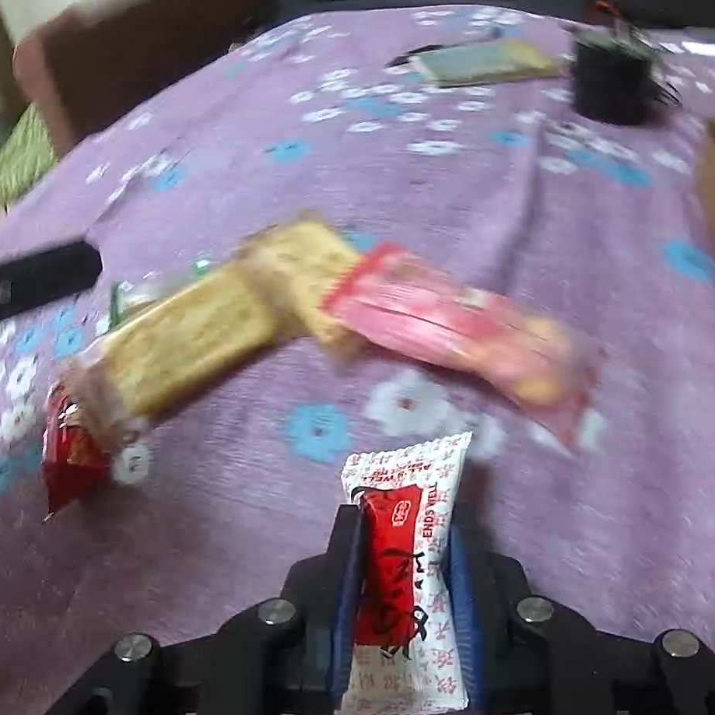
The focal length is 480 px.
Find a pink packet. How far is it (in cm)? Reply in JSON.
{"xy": [407, 306], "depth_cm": 15.4}
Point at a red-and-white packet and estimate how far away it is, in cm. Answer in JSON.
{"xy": [407, 664], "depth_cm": 9.7}
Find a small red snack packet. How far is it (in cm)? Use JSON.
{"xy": [74, 464], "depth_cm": 13.8}
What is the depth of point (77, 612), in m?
0.123
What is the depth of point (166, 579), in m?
0.129
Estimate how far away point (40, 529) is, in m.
0.141
